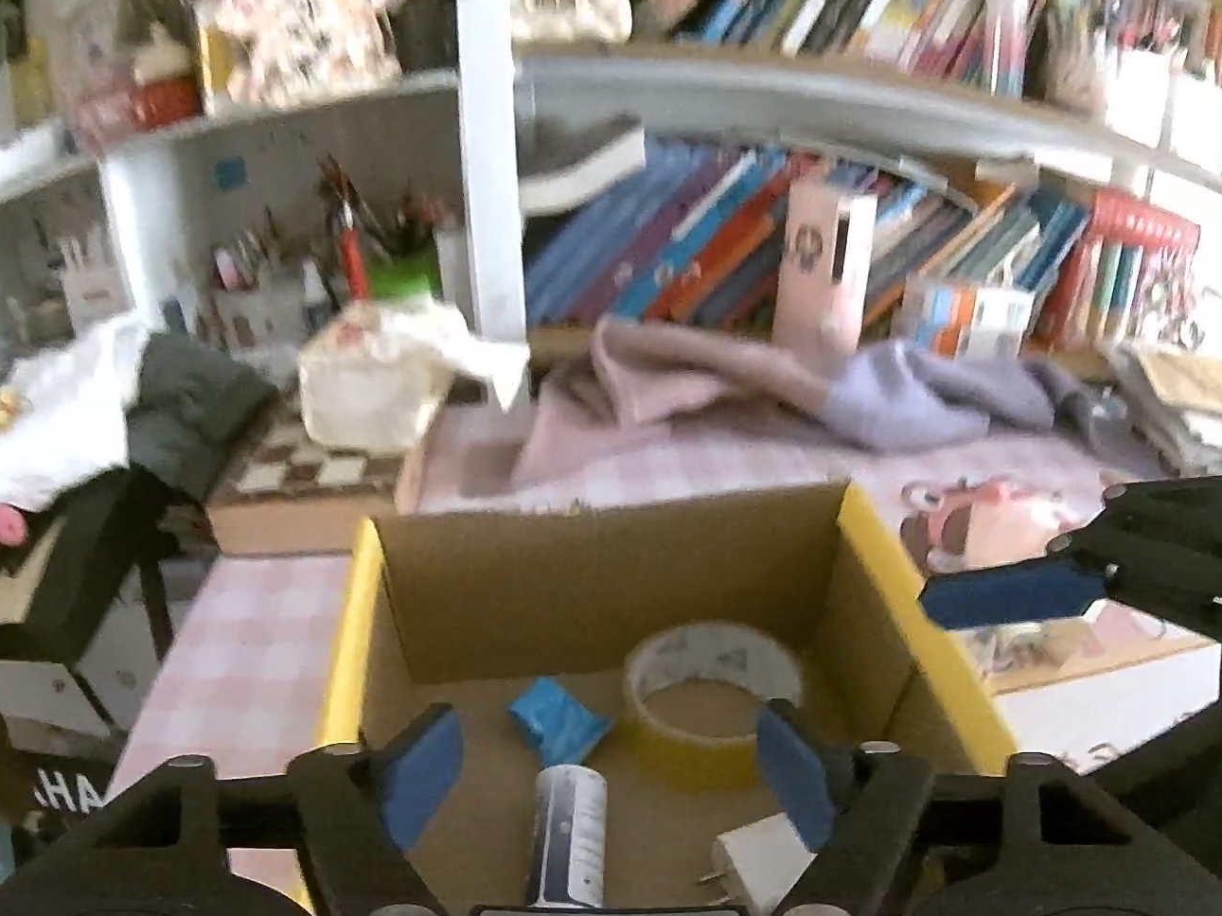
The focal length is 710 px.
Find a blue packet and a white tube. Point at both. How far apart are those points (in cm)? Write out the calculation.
Blue packet: at (558, 725), depth ≈ 33.8 cm
White tube: at (569, 833), depth ≈ 27.7 cm
Offset across the image ≈ 3.3 cm
Depth offset = 33.8 - 27.7 = 6.1 cm
Distance = √(offset across the image² + depth offset²) = √(3.3² + 6.1²) = 6.9 cm
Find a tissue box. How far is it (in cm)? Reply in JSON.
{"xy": [369, 392], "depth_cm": 45.1}
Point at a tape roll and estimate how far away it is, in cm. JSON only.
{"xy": [710, 696], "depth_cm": 36.6}
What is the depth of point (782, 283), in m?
0.62
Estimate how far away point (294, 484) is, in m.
0.46
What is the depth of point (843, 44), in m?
0.52
